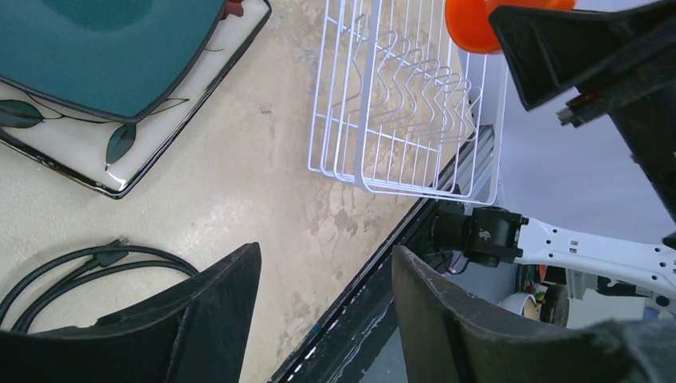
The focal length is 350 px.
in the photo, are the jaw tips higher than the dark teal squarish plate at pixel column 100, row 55 No.
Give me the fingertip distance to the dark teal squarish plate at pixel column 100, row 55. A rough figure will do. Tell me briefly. That's about 197 mm.
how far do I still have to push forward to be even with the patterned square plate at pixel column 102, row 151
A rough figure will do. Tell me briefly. About 94 mm along the axis.
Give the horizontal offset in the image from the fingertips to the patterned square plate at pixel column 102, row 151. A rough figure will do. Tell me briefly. 156 mm to the left, more or less.
